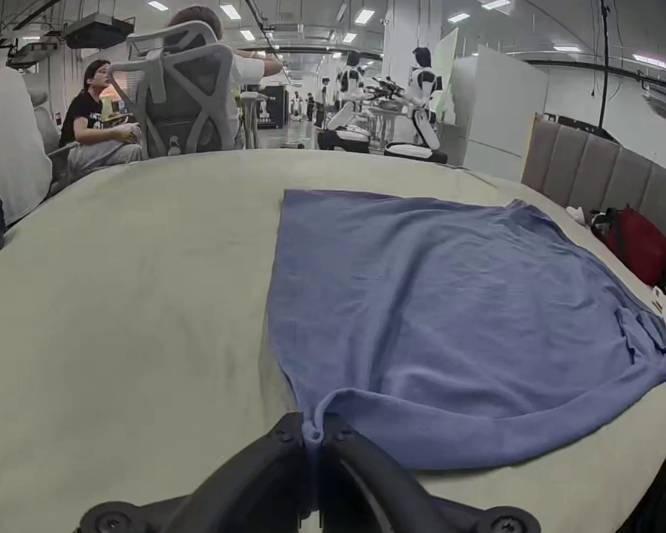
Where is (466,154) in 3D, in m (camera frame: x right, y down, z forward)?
(1.598, -1.365, 2.901)

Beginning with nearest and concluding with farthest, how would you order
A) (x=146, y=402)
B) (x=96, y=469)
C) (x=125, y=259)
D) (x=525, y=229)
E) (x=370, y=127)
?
1. (x=96, y=469)
2. (x=146, y=402)
3. (x=125, y=259)
4. (x=525, y=229)
5. (x=370, y=127)

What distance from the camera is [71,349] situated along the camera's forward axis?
14.8 centimetres

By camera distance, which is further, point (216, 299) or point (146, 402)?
point (216, 299)

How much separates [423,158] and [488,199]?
242.8cm

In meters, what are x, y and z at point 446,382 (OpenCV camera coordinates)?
(0.075, 0.073, 0.158)

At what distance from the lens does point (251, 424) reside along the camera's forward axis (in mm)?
133

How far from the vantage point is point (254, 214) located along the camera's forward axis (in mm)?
395

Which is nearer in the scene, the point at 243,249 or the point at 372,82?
the point at 243,249

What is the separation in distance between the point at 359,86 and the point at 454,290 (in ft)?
12.495

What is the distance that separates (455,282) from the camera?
271 millimetres

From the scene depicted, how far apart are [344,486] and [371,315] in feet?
0.487

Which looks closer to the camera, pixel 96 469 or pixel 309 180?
pixel 96 469

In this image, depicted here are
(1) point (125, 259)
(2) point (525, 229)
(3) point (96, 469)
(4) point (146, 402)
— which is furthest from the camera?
(2) point (525, 229)

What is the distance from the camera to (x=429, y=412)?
127mm

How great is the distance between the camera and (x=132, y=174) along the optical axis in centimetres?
69.0

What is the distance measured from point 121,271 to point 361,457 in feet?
1.019

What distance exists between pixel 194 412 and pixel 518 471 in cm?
20.5

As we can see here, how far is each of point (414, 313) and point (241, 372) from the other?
0.145 meters

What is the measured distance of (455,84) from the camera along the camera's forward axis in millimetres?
2951

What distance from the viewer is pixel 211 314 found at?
20.6cm

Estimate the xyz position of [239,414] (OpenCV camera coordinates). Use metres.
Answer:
(-0.054, 0.086, 0.137)

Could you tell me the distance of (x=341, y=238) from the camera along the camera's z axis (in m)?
0.330
